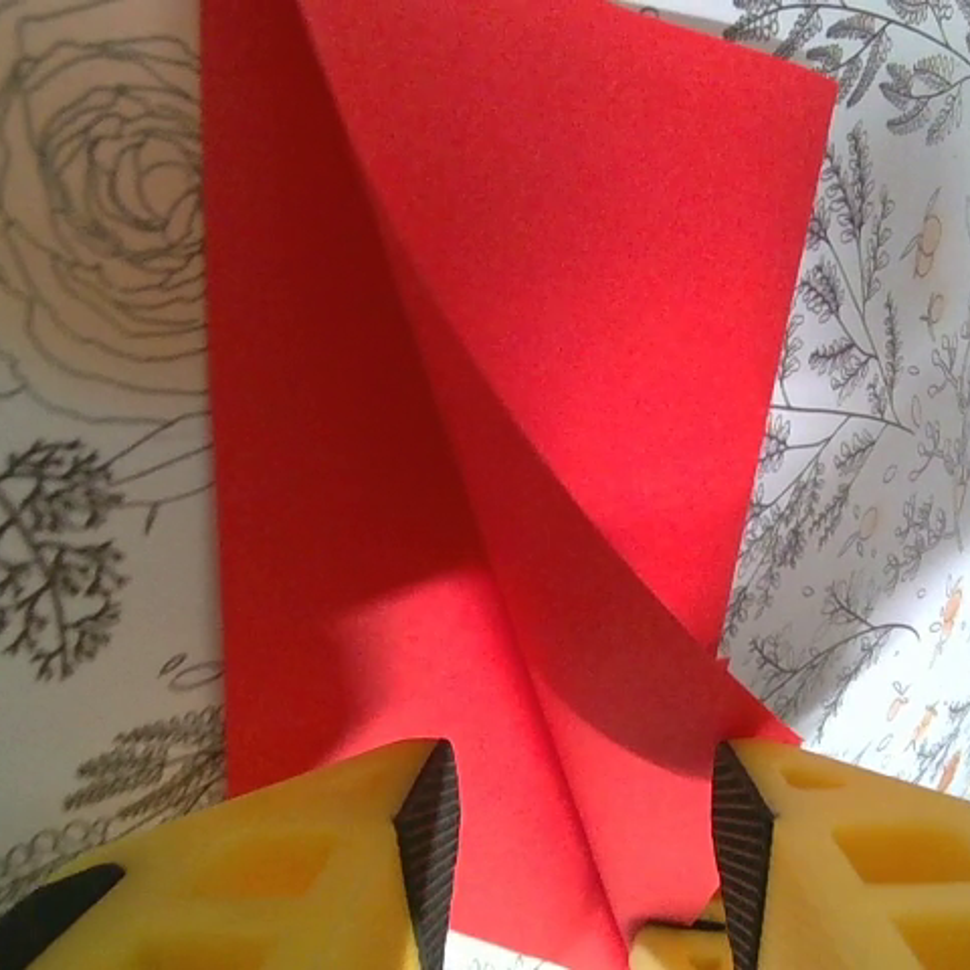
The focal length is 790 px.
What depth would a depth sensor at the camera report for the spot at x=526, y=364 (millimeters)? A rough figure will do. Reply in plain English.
Close to 105 mm.

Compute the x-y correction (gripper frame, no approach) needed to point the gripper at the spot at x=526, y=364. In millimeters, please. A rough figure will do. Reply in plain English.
That's 8 mm to the left and 41 mm up.

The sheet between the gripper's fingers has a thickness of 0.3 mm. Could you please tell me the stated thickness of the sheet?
0.3 mm

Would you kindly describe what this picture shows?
A folded red sheet lies on a white surface printed with line-drawn flowers and leafy sprigs, with two yellow gripper fingers with ridged black pads at the bottom.

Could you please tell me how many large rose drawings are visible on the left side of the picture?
Just one

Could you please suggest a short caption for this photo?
Gripper over a folded sheet on botanical print

